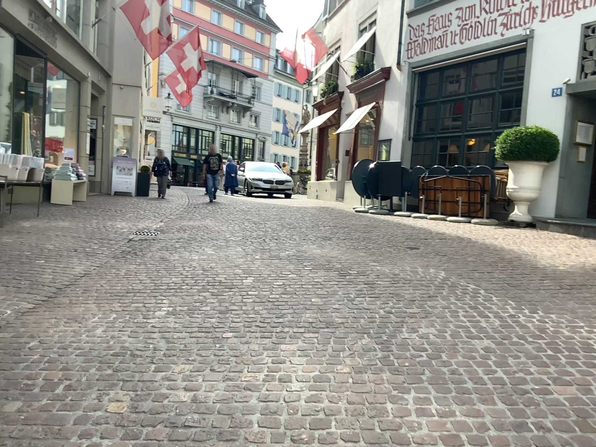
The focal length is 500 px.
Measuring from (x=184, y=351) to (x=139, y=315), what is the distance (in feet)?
2.74

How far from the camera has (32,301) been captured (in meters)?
4.04

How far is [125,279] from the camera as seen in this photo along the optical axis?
189 inches

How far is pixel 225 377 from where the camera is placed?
2746 millimetres

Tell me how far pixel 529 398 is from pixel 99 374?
2.29 m

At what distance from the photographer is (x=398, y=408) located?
2.44m

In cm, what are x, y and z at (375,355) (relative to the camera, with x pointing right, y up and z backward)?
(47, -81, -305)

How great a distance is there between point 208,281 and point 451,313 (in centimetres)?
226

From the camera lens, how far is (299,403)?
2474 mm

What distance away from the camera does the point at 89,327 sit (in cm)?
350

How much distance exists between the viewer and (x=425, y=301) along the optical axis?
4.22m

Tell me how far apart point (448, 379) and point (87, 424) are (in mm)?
1849

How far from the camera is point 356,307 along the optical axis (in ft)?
13.2

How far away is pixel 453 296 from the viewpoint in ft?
14.2

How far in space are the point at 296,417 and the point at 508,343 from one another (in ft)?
5.34

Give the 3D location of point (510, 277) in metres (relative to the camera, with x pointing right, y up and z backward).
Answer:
(2.09, -0.53, -4.93)

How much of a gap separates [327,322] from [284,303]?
58 centimetres

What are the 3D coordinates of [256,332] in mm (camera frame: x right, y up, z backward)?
(-287, -746, -3440)
